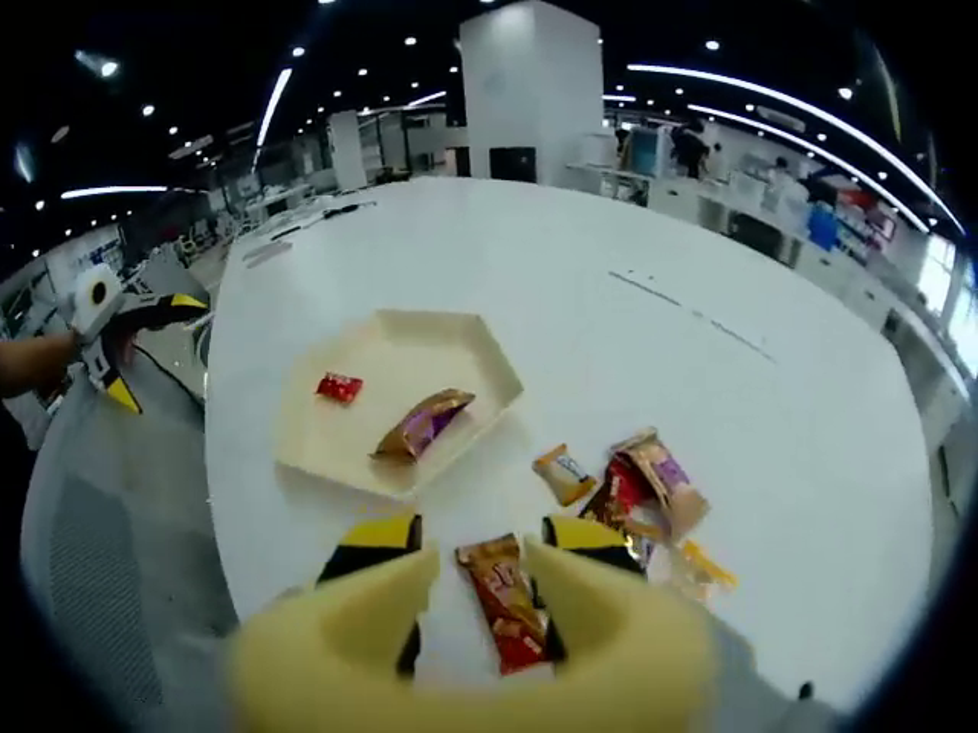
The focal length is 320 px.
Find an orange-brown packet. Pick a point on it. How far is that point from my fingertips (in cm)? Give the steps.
Where the fingertips would meet: pixel (508, 507), depth ≈ 12.8 cm
Orange-brown packet: pixel (424, 423), depth ≈ 22.2 cm
Forward = object depth − fingertip depth = 22.2 − 12.8 = 9.4 cm
Right of the fingertips ≈ -5.2 cm
Down from the fingertips ≈ -2.2 cm
Total distance = √(forward² + right² + down²) = √(9.4² + (-5.2)² + (-2.2)²) = 11.0 cm
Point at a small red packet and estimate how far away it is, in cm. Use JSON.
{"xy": [336, 388], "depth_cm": 26.8}
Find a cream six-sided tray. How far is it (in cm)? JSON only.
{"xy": [329, 435], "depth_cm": 24.1}
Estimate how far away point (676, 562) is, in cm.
14.5
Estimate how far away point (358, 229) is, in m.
0.76
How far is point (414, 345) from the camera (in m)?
0.32
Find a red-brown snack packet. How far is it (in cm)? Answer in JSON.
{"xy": [506, 600], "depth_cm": 13.7}
